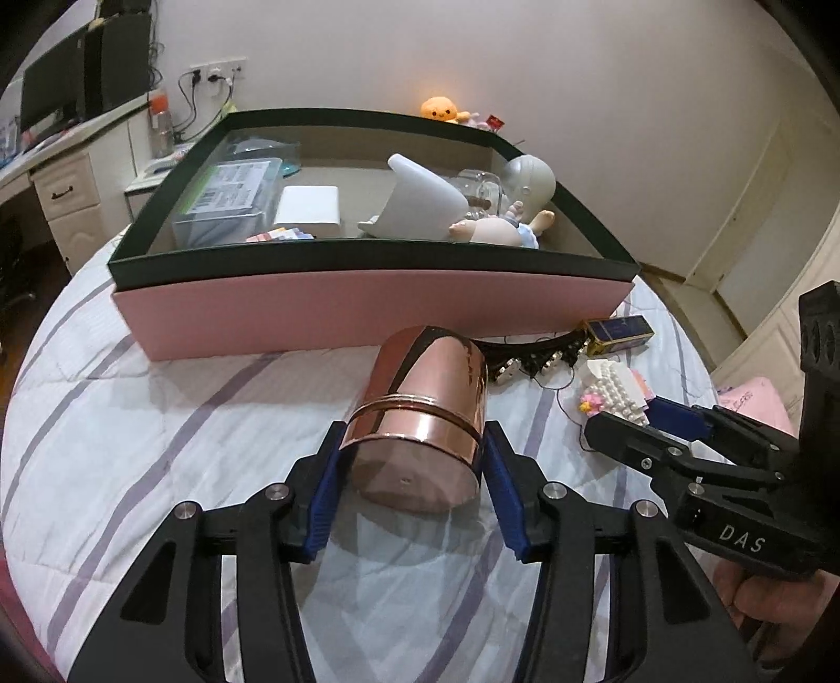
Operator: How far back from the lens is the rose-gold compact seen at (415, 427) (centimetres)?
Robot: 9.0
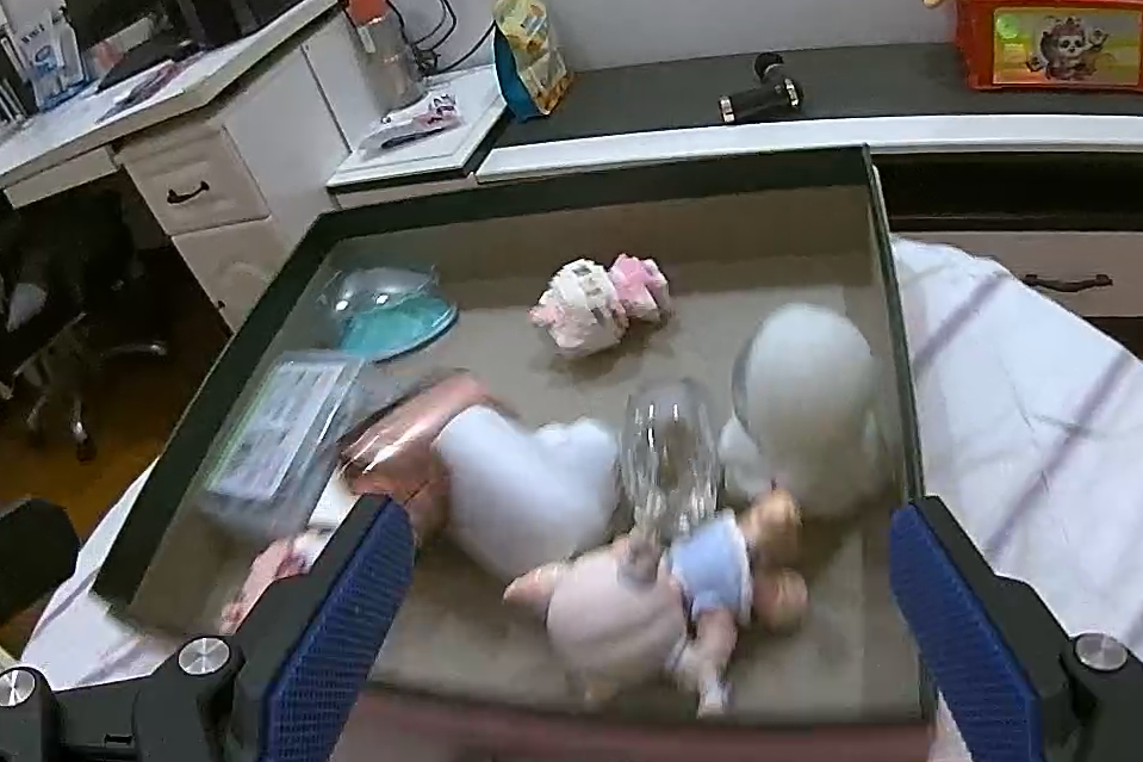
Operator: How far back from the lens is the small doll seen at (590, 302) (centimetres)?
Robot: 30.5
